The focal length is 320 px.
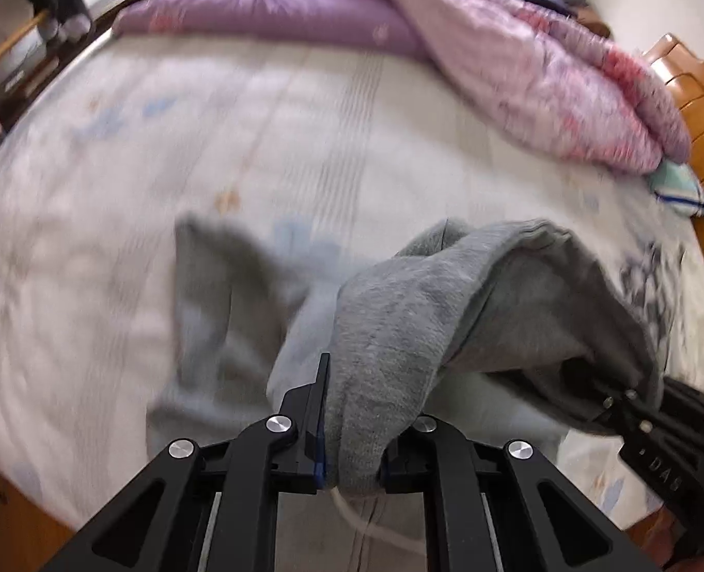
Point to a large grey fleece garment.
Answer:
(386, 333)

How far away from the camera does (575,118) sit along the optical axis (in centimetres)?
46.3

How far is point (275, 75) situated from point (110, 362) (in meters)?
0.51

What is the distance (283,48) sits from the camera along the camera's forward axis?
49.9 cm

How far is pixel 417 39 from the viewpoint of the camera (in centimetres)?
50.6

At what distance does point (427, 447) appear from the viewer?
0.256ft

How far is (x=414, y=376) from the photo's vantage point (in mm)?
89

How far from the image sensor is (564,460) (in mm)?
301

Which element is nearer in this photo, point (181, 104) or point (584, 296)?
point (584, 296)

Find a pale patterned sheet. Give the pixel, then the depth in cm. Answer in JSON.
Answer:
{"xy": [272, 121], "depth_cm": 41.2}

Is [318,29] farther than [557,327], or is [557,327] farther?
[318,29]

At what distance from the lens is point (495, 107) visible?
0.51 metres

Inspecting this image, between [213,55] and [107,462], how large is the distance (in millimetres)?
690

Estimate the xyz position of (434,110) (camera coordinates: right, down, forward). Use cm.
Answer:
(15.0, -31.6, 49.6)

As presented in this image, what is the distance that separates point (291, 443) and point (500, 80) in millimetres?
694

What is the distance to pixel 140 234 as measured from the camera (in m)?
0.31

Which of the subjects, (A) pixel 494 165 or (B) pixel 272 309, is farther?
(A) pixel 494 165

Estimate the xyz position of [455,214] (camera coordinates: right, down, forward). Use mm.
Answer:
(141, -98, 409)

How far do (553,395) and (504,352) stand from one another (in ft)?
0.21
